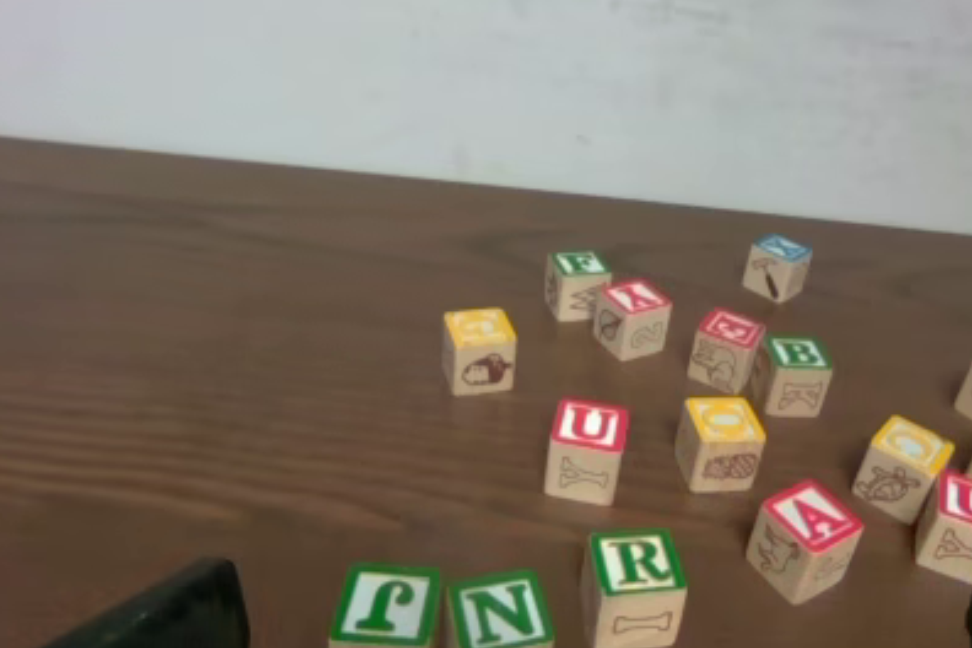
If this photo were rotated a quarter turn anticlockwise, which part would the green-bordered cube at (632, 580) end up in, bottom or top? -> Top
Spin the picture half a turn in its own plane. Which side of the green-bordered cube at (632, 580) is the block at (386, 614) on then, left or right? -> Right
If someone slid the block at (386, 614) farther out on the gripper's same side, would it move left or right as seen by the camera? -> Left
